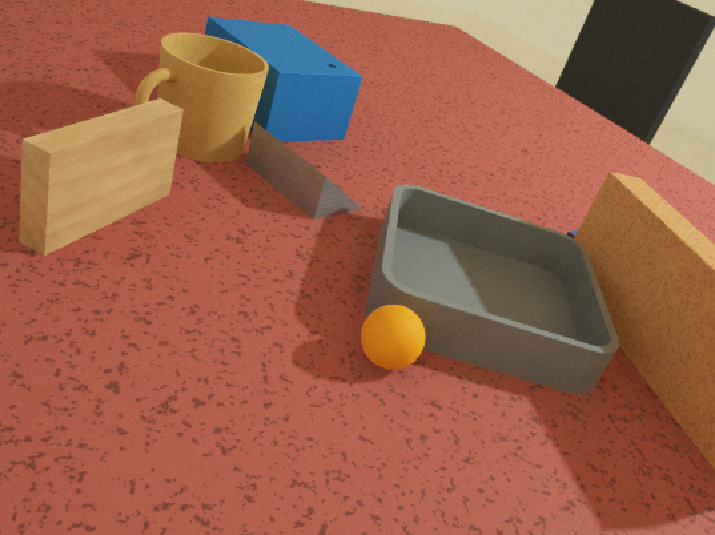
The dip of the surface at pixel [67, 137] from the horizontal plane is 0 deg.
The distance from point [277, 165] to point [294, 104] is 3.9 inches.
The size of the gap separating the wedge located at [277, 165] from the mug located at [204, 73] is 0.2 inches.
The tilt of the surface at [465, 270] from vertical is 90 deg.
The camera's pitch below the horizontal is 31 deg.
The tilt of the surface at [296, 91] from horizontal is 90 deg.
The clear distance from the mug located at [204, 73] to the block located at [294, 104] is 0.8 inches.
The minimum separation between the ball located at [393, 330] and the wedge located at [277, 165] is 5.7 inches.
